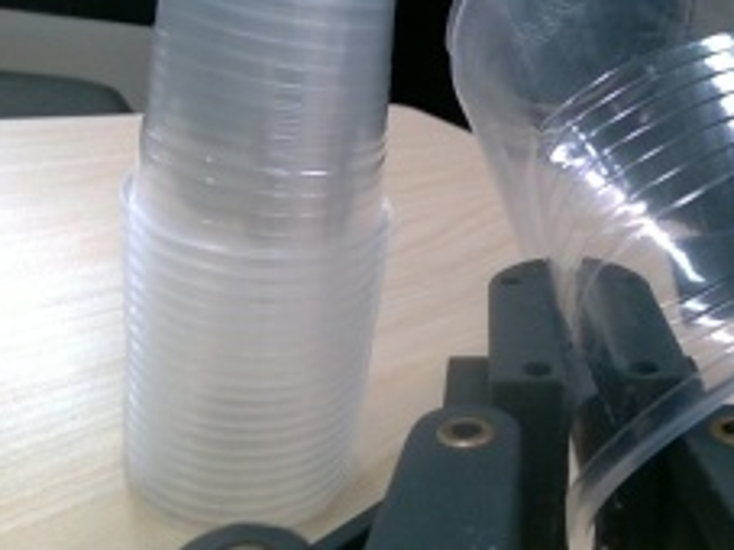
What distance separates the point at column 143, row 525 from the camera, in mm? 216 mm
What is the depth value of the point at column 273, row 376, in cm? 19.2 cm
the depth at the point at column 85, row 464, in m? 0.235 m
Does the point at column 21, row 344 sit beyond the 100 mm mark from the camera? yes
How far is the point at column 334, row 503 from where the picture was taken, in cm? 23.0 cm
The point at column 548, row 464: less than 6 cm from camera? no
